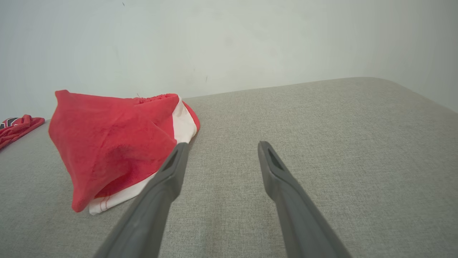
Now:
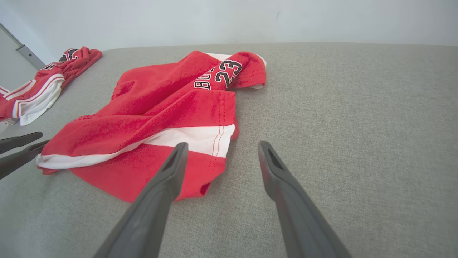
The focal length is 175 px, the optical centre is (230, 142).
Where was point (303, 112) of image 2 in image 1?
[219, 130]
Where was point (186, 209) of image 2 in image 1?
[112, 225]
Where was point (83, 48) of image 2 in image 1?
[24, 116]
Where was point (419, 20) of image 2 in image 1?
[302, 70]
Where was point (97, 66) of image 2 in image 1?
[38, 130]
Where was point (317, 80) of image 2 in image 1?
[229, 110]
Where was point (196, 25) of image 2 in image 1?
[140, 91]
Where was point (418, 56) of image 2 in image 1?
[298, 87]
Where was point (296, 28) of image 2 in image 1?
[221, 86]
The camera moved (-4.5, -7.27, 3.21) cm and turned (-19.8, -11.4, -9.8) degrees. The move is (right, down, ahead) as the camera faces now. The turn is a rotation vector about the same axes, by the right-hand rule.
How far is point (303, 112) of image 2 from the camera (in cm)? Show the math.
Match in image 1: (219, 130)
Lens distortion: small
With the camera's turn undone = (219, 130) rotated by (19.8, 11.4, 9.8) degrees = (263, 66)
Disparity in y = 66 - 112 = -46 px
Pixels from centre = 66 - 142 = -76 px
Depth = (focal length × move down - pixels from centre × move ahead) / disparity = (175 × (-7.27) - (-76) × 3.21) / (-46) = (-1272.25 - (-243.96)) / (-46) = -1028.29 / (-46) = 22.4 cm
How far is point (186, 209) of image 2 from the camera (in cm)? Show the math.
Match in image 1: (112, 225)
Lens distortion: small
With the camera's turn undone = (112, 225) rotated by (19.8, 11.4, 9.8) degrees = (158, 140)
Disparity in y = 140 - 209 = -69 px
Pixels from centre = 140 - 142 = -2 px
Depth = (focal length × move down - pixels from centre × move ahead) / disparity = (175 × (-7.27) - (-2) × 3.21) / (-69) = (-1272.25 - (-6.42)) / (-69) = -1265.83 / (-69) = 18.3 cm
